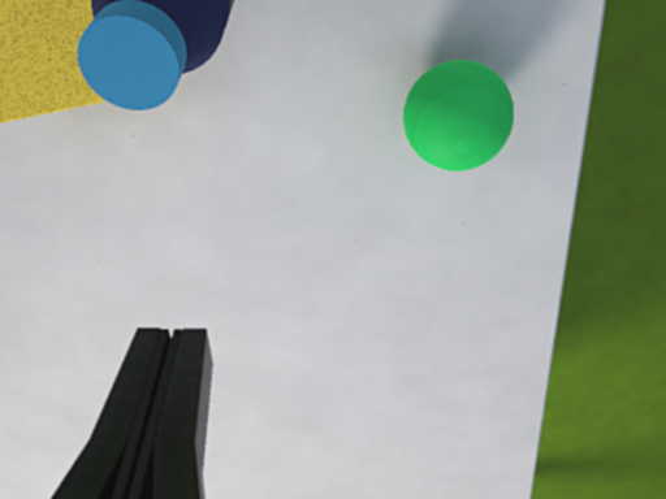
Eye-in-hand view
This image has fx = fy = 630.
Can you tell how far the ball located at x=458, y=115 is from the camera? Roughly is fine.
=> approximately 30 cm
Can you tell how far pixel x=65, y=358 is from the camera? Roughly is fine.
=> approximately 50 cm
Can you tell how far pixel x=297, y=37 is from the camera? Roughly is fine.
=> approximately 33 cm
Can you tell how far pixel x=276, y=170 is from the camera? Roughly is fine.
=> approximately 38 cm
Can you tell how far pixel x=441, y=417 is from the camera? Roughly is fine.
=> approximately 55 cm
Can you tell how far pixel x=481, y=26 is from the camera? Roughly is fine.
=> approximately 32 cm
